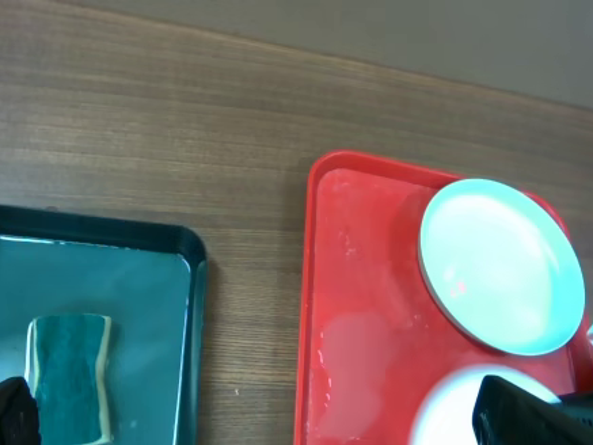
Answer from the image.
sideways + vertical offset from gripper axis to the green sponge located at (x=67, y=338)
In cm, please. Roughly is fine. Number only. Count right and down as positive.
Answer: (-13, 12)
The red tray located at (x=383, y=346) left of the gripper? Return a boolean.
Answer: false
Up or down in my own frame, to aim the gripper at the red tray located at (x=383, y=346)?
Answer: down
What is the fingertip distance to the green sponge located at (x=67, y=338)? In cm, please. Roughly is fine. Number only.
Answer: 25
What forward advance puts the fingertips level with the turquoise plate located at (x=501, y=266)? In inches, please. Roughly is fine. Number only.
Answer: 13
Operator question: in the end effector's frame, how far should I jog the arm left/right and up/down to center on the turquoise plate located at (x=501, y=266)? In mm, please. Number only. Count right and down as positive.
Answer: (251, 145)
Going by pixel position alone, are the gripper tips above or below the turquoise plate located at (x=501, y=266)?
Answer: below
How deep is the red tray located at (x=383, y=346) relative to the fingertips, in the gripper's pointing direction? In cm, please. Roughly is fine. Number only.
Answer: 24
